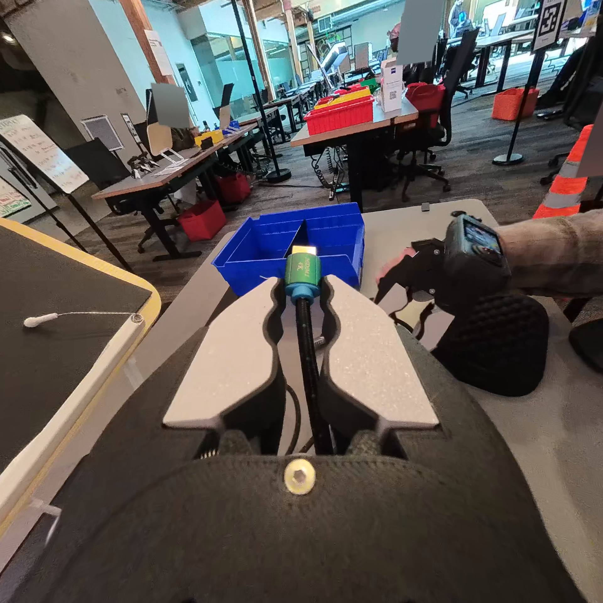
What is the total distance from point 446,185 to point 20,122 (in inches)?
111.08

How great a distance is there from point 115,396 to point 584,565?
2.028ft

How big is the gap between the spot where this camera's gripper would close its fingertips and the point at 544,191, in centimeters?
272.6

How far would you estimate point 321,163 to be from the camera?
3.725 meters

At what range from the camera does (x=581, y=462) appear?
25.1 cm

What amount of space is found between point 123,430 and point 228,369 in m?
0.028

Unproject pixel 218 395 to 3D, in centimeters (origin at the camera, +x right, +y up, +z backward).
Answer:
(-2.2, -2.6, -6.8)

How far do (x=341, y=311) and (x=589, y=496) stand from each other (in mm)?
334

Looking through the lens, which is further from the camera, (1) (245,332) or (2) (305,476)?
(1) (245,332)

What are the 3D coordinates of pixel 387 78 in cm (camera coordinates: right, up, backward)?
(51.1, 132.8, -151.0)

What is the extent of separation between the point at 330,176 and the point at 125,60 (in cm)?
508.9

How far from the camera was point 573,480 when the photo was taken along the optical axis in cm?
24.3

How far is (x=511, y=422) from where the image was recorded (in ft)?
0.948

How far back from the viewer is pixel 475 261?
0.188 m

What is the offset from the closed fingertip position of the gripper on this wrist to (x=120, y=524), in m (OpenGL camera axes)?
(-0.031, -0.048, 0.100)

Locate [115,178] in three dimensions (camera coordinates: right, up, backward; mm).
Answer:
(-1786, 1180, -2428)

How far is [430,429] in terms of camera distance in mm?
61

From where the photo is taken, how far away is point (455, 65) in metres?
1.886

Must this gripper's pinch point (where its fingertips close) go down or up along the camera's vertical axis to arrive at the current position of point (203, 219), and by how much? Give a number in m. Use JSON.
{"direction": "up", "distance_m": 0.822}

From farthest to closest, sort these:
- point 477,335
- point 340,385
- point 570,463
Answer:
point 477,335, point 570,463, point 340,385

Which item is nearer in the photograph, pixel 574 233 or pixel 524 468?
pixel 524 468

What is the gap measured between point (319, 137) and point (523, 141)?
2.699 metres

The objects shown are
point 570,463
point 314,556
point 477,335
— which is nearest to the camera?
point 314,556

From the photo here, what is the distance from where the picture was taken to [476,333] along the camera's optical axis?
1.175 feet

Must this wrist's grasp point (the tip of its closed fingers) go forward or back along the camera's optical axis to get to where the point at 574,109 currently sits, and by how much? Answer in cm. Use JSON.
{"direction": "forward", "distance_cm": 171.2}

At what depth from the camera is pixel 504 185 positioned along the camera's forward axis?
215.3 cm

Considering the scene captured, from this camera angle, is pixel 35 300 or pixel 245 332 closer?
pixel 245 332
